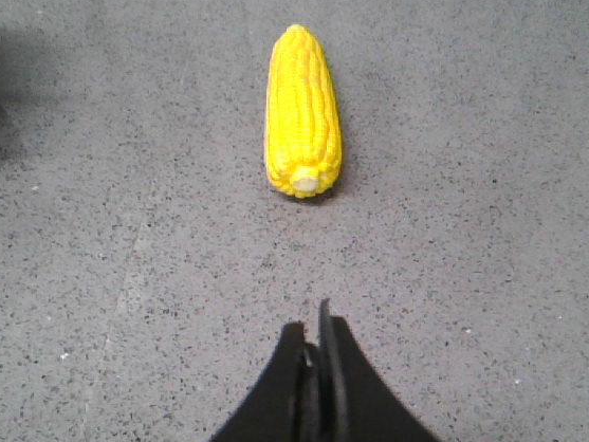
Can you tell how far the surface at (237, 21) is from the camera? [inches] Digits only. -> 20
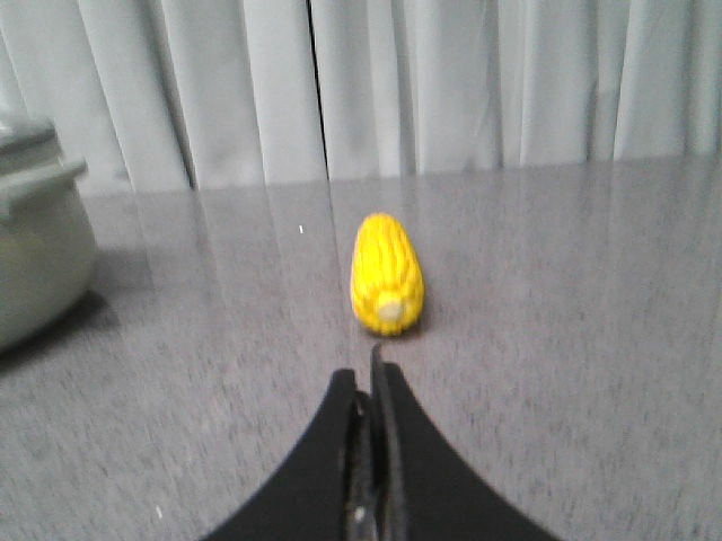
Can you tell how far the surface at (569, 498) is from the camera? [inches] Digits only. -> 10
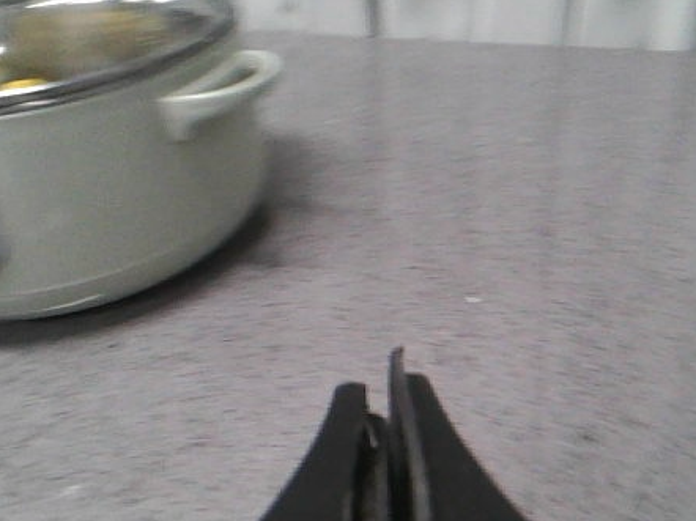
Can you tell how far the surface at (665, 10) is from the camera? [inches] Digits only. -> 27
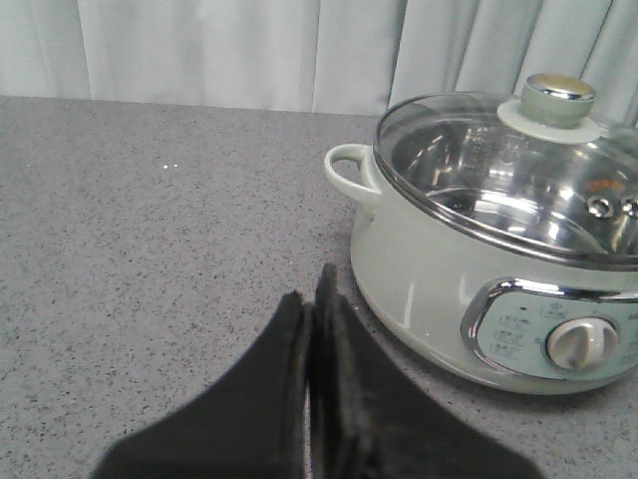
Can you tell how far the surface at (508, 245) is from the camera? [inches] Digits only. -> 11
